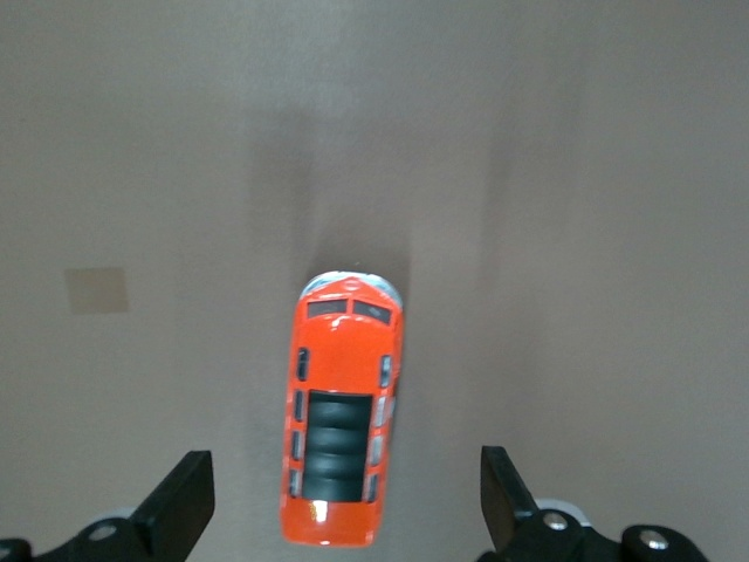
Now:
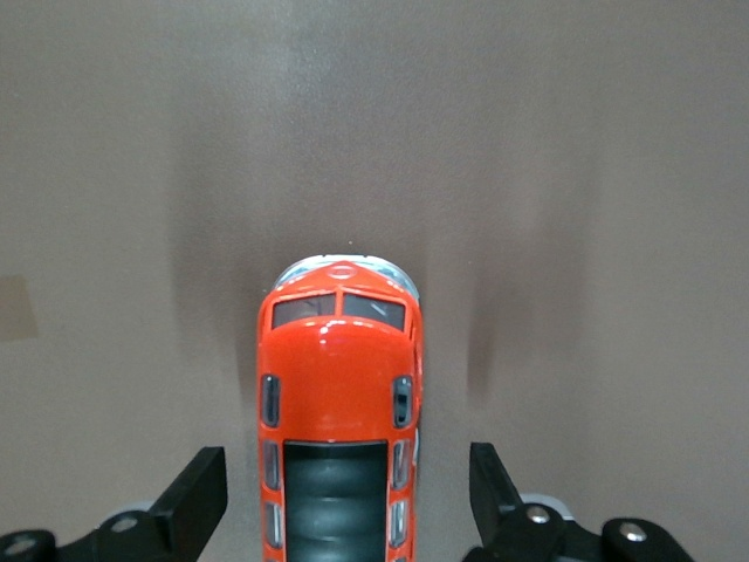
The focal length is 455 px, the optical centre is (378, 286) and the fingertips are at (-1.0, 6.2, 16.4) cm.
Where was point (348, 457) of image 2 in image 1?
[348, 403]
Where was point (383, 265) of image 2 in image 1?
[379, 281]
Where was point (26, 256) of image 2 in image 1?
[127, 255]
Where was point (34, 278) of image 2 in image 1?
[131, 270]
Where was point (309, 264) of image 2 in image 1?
[330, 277]
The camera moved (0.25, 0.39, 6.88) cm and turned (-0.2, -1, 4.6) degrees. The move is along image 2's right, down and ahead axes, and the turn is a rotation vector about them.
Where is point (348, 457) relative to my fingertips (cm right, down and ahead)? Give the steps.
In image 1: (348, 403)
Lens distortion: small
Without the rotation = (348, 403) rotated by (0.2, 1, -4.6) degrees = (365, 403)
Parallax in y = 403 - 457 = -54 px
Pixels from centre = 403 - 286 = 117 px
Depth = (focal length · move down - pixels from centre · move ahead) / parallax = (455 · 0.39 - 117 · 6.88) / (-54) = (177.45 - 804.96) / (-54) = -627.51 / (-54) = 11.6 cm
Right of the camera = (x - centre x) · depth / focal length = (348 - 378) · 11.6 / 455 = -0.8 cm
Down from the camera = (y - centre y) · depth / focal length = (457 - 286) · 11.6 / 455 = 4.4 cm
Offset = (right, down, depth) - fingertips = (-0.8, 4.4, 11.6) - (-1.0, 6.2, 16.4) = (0.2, -1.8, -4.8) cm
Is that point where the fingertips would close? no
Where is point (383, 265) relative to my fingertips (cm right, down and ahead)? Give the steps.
In image 1: (379, 281)
Lens distortion: small
Without the rotation = (379, 281) rotated by (0.2, 1, -4.6) degrees = (386, 279)
Parallax in y = 279 - 265 = 14 px
Pixels from centre = 279 - 286 = -7 px
Depth = (focal length · move down - pixels from centre · move ahead) / parallax = (455 · 0.39 - (-7) · 6.88) / 14 = (177.45 - (-48.16)) / 14 = 225.61 / 14 = 16.1 cm
Right of the camera = (x - centre x) · depth / focal length = (383 - 378) · 16.1 / 455 = 0.2 cm
Down from the camera = (y - centre y) · depth / focal length = (265 - 286) · 16.1 / 455 = -0.7 cm
Offset = (right, down, depth) - fingertips = (0.2, -0.7, 16.1) - (-1.0, 6.2, 16.4) = (1.2, -6.9, -0.3) cm
Is that point where the fingertips would close? no
